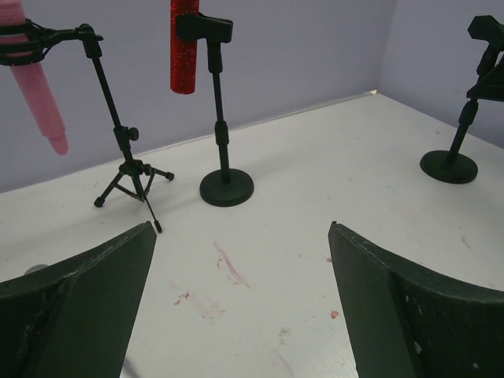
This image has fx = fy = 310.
Compute the lateral displacement of the tripod stand @ (44, 38) from the center of the fingertips.
1) 24.8 cm to the right
2) 24.8 cm to the left
2
How far does the arm still need to advance before the fingertips are even with the pink microphone @ (30, 78)?
1) 27.6 cm
2) 15.4 cm
1
The gripper needs to line up with the pink microphone @ (30, 78); what side-to-side move does that take?
1) 27.5 cm to the left
2) 27.5 cm to the right
1
